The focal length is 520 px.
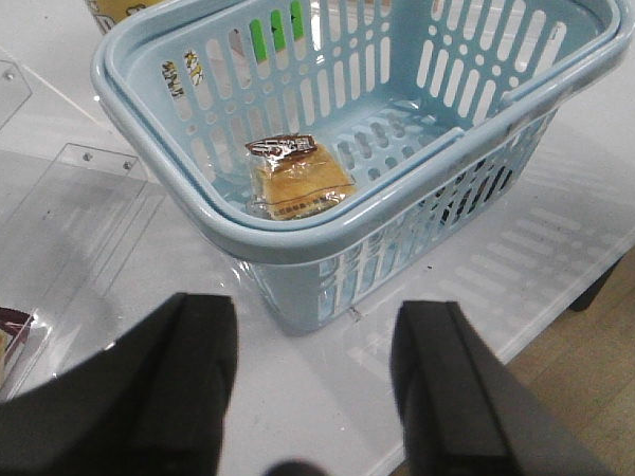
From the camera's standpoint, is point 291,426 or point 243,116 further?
point 243,116

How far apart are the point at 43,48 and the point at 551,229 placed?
2.038 ft

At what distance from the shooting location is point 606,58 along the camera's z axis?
30.8cm

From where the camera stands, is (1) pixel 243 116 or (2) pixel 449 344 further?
(1) pixel 243 116

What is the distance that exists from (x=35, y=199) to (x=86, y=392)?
0.49 meters

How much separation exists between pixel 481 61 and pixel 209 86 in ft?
0.79

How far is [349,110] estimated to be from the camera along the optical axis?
0.53 m

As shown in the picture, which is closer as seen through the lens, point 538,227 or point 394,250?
point 394,250

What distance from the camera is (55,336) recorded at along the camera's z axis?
42.5 cm

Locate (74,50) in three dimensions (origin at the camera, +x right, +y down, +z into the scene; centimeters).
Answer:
(-30.0, -23.2, 63.7)

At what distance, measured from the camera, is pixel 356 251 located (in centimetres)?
33.1

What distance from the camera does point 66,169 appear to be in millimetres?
527

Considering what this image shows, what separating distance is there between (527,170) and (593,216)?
7.0 centimetres

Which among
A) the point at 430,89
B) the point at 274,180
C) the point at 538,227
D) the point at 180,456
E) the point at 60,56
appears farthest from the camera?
the point at 60,56

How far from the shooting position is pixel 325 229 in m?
0.25

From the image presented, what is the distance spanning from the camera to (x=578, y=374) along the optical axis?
3.223 ft

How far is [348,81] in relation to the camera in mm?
498

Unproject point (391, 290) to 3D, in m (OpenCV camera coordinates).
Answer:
(0.061, 0.043, 0.434)

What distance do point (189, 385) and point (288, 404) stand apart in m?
0.32

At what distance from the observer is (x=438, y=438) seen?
7.8 centimetres

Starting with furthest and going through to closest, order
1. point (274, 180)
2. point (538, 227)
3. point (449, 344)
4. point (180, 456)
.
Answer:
point (538, 227)
point (274, 180)
point (449, 344)
point (180, 456)

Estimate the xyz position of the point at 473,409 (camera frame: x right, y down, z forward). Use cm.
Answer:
(2.4, 2.6, 8.1)

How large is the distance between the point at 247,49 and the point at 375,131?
17.2cm
